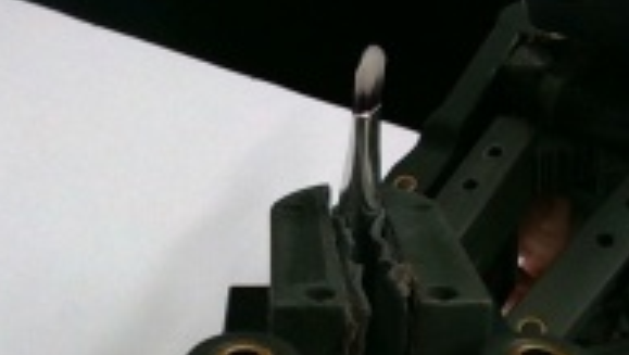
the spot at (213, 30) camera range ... 115.0 cm.
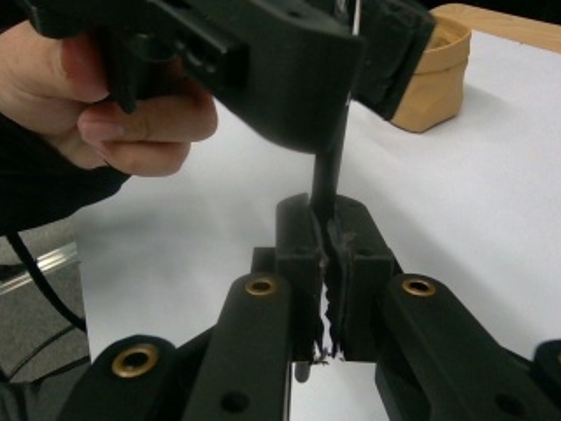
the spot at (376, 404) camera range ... 19.4 cm.
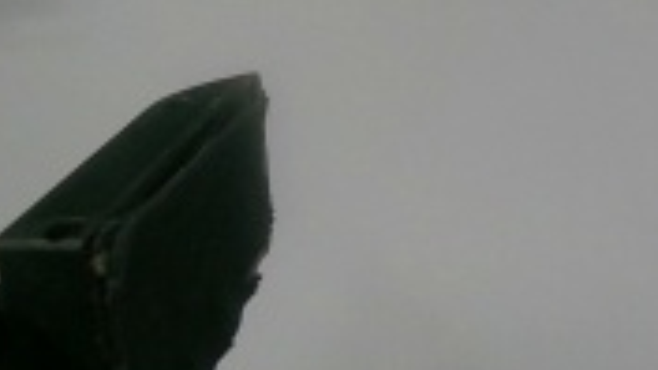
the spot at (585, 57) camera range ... 27.9 cm.
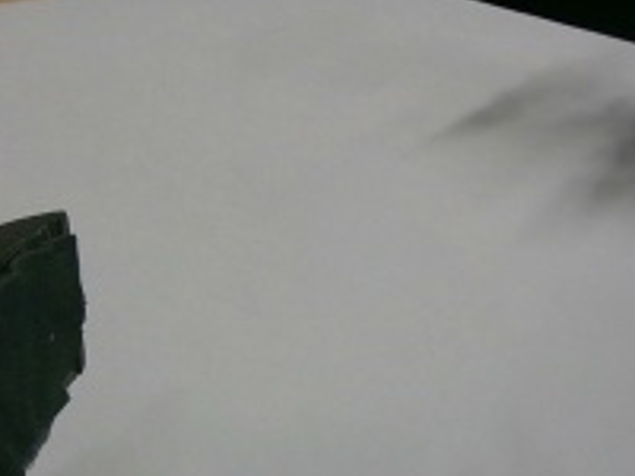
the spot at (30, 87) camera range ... 36.2 cm.
